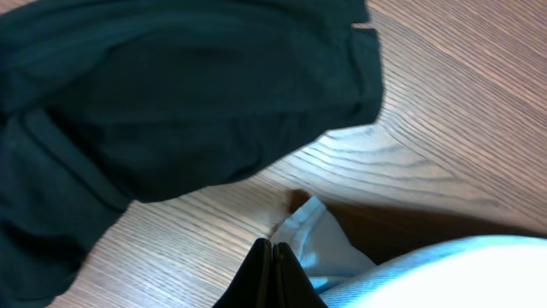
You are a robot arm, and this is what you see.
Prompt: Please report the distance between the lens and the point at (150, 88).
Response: about 20.3 cm

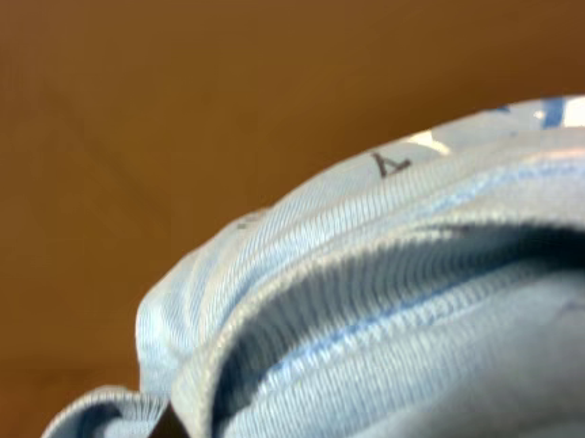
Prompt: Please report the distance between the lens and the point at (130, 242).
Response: about 37.2 cm

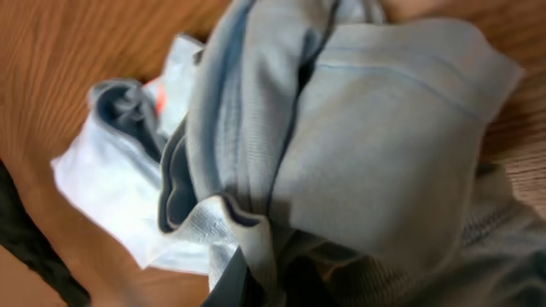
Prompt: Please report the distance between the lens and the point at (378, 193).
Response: about 10.3 cm

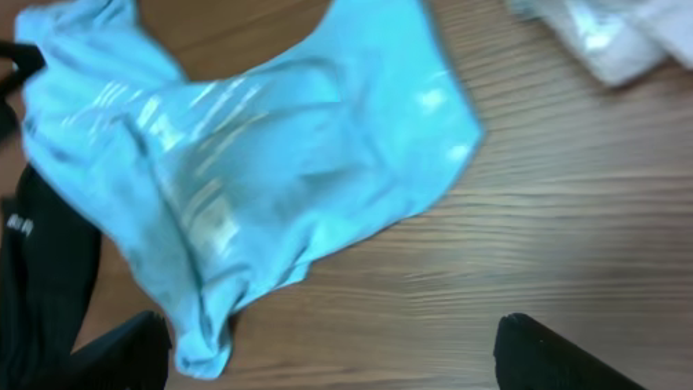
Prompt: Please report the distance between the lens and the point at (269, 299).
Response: about 48.6 cm

